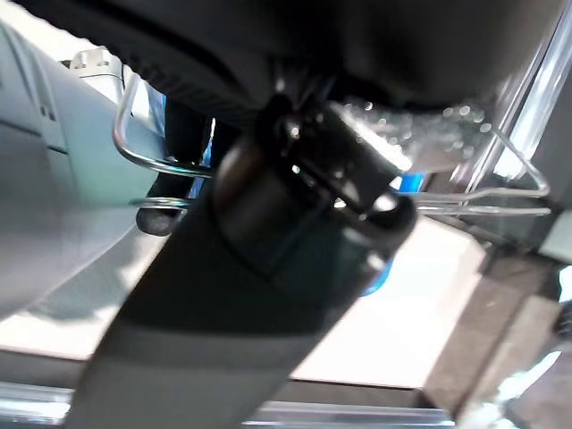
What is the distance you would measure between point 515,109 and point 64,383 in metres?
0.998

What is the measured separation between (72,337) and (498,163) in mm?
916

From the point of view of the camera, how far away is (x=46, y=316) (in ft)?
1.754

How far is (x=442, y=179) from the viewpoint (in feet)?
1.926

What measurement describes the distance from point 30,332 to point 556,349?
1298 millimetres

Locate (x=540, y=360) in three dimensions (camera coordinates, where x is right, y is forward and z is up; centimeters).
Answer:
(72.1, 75.6, -38.3)

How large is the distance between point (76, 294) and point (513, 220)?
0.922 meters

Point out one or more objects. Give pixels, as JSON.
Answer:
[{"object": "metal handle", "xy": [135, 159]}]

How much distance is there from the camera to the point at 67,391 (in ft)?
1.612

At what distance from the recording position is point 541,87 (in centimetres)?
48.7

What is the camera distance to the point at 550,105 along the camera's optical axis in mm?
493

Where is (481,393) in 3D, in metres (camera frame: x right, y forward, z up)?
(0.530, 0.731, -0.457)

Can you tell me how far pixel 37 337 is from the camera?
1.772 ft

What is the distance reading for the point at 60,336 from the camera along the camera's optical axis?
0.551 meters

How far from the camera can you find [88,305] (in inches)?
21.58
